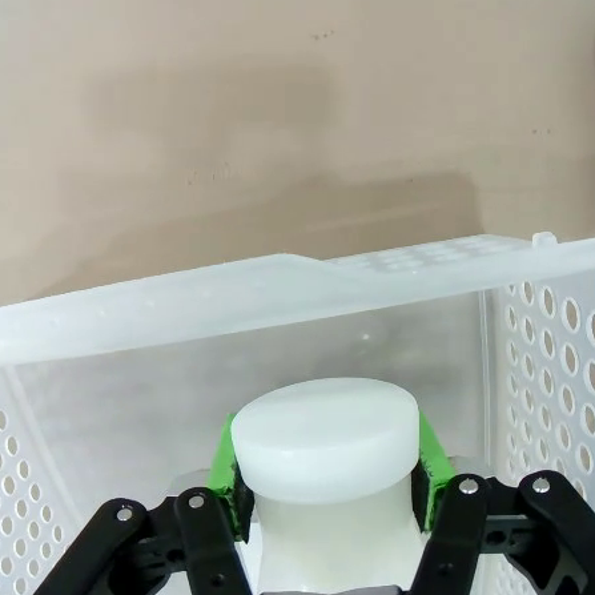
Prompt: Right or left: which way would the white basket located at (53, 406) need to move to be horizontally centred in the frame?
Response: right

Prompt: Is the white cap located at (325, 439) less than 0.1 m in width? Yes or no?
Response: yes

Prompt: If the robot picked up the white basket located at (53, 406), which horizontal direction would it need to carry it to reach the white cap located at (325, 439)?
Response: right

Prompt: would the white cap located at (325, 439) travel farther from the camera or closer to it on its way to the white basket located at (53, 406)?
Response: farther

